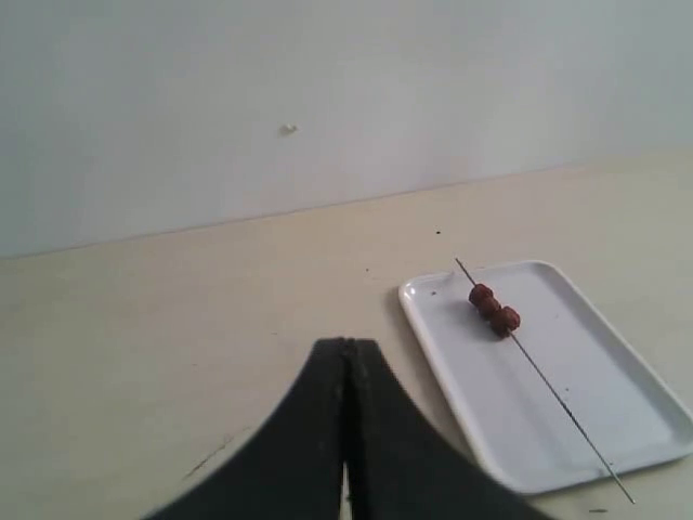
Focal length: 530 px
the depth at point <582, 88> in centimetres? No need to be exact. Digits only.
78
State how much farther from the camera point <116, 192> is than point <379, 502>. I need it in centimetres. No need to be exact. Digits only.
60
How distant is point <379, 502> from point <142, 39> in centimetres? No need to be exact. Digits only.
60
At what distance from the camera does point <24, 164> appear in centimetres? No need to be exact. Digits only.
61
